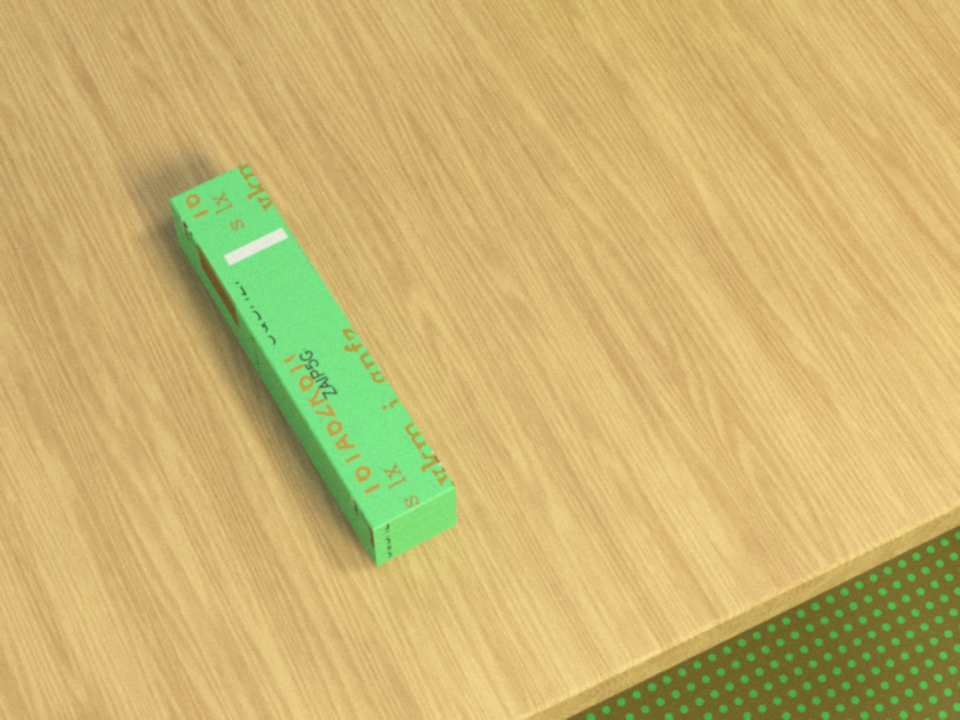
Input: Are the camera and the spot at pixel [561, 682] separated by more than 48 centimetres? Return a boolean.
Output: True
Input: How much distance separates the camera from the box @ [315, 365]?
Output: Approximately 94.1 centimetres
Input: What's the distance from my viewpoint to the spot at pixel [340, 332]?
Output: Approximately 94.9 centimetres
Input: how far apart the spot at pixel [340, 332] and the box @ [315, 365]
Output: Approximately 2.0 centimetres
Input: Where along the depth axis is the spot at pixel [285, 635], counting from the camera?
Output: Approximately 92.1 centimetres
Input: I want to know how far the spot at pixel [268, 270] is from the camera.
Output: Approximately 96.5 centimetres
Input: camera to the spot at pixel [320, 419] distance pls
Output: Approximately 92.7 centimetres
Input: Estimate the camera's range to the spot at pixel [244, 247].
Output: Approximately 97.1 centimetres
